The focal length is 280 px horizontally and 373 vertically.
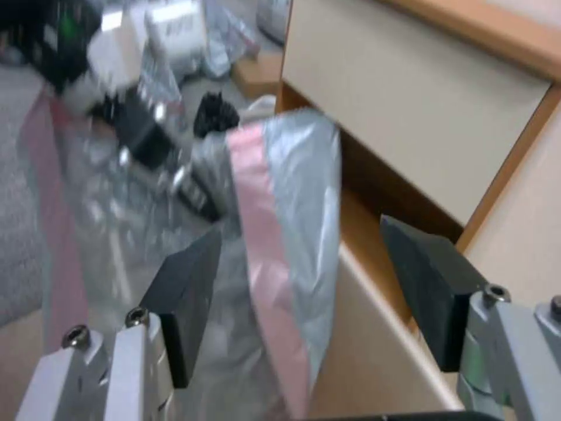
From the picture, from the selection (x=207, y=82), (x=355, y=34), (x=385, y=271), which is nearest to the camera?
(x=355, y=34)

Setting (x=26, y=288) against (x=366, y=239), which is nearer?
(x=26, y=288)

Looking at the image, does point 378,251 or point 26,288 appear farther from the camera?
point 378,251

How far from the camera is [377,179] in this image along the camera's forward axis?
2.671 ft

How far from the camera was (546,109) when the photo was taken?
295 mm

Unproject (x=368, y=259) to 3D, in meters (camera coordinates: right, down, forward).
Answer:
(0.195, 0.083, 0.638)

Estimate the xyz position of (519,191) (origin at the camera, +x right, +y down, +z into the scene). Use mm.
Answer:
(497, -30, 584)

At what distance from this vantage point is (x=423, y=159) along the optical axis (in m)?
0.399

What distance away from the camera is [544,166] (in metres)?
0.547

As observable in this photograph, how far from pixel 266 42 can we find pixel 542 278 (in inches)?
53.95

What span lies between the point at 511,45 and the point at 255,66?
1.020 meters

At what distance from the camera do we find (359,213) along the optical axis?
0.727 meters

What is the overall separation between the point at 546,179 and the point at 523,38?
391 mm

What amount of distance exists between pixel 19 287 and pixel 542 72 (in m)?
0.775

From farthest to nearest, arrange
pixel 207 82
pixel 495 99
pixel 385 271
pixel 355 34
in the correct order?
pixel 207 82, pixel 385 271, pixel 355 34, pixel 495 99

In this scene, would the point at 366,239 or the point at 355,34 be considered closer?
the point at 355,34

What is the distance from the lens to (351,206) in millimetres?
740

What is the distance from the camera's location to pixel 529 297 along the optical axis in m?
0.613

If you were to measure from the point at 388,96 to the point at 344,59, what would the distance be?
87 millimetres

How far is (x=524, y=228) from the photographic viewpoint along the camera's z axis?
23.36 inches

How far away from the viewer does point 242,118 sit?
99.8cm

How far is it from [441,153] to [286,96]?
31.9 cm

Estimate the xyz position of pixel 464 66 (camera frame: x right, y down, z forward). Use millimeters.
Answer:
(218, -129, 335)
